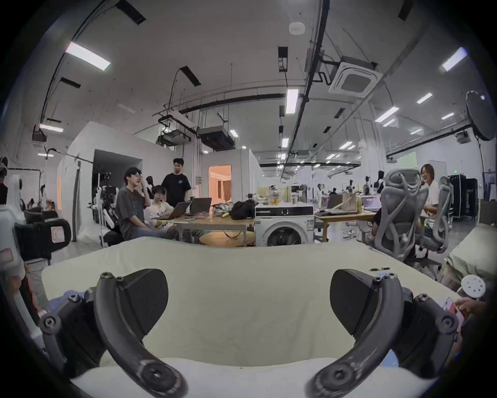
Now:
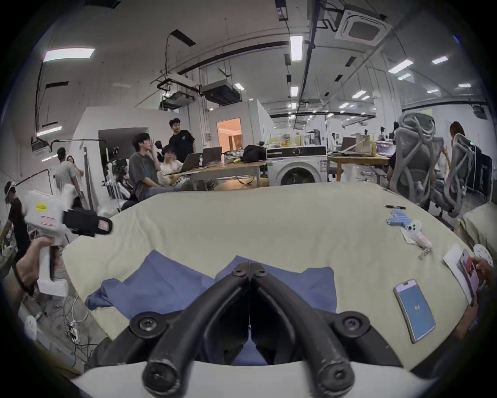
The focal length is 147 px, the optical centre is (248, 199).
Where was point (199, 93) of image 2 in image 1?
[196, 135]
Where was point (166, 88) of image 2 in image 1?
[166, 124]
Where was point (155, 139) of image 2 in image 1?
[146, 173]
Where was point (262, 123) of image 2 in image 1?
[252, 172]
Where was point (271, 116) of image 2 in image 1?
[261, 165]
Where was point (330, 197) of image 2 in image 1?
[317, 262]
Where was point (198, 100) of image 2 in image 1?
[194, 141]
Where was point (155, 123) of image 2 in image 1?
[150, 157]
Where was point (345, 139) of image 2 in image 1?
[331, 195]
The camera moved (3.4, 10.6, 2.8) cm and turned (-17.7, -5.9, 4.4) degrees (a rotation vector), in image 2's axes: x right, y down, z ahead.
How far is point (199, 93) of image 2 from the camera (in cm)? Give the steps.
Match in image 1: (196, 135)
Lens distortion: too large to triangulate
Estimated depth ≈ 482.4 cm
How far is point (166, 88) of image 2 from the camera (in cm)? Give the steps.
Match in image 1: (166, 124)
Lens distortion: too large to triangulate
Estimated depth ≈ 389.6 cm
